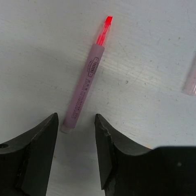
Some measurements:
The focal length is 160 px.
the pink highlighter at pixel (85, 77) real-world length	11.1 cm
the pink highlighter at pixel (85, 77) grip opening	1.1 cm
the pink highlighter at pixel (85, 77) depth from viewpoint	13.8 cm
